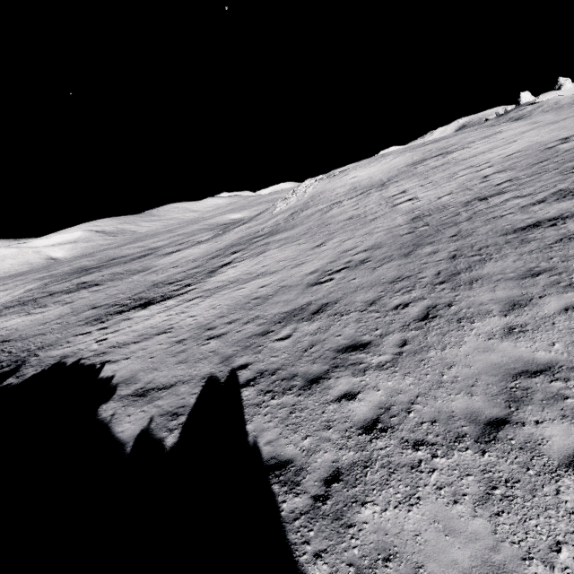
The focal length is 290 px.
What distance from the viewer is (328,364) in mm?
8500

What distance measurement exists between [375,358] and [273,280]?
10087 millimetres

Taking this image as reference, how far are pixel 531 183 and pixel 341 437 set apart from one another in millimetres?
16659

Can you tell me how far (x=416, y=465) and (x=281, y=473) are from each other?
8.63ft

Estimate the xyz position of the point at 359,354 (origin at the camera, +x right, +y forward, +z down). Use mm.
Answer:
(2119, 8422, 1987)

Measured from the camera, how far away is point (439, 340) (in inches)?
304

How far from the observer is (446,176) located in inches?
894

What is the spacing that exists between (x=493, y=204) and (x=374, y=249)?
618cm

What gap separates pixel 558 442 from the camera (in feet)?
15.4

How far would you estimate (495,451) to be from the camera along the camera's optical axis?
16.0 feet

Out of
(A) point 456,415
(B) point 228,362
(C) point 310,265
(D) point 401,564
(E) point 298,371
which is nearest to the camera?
(D) point 401,564

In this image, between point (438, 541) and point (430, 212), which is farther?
point (430, 212)

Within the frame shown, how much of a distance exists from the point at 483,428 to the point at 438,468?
3.95 ft

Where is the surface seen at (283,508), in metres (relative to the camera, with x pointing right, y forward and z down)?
(-0.06, 5.22, 4.04)

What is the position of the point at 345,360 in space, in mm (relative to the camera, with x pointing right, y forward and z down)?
(1719, 8398, 2165)

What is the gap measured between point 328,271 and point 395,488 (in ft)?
36.7

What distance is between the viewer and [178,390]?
9.86m

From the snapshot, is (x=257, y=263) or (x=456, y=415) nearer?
(x=456, y=415)

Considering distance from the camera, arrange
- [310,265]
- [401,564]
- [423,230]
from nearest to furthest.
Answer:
[401,564]
[423,230]
[310,265]

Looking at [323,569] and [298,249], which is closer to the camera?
[323,569]

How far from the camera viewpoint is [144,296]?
81.1ft

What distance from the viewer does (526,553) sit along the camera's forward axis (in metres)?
3.73

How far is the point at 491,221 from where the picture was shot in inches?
504
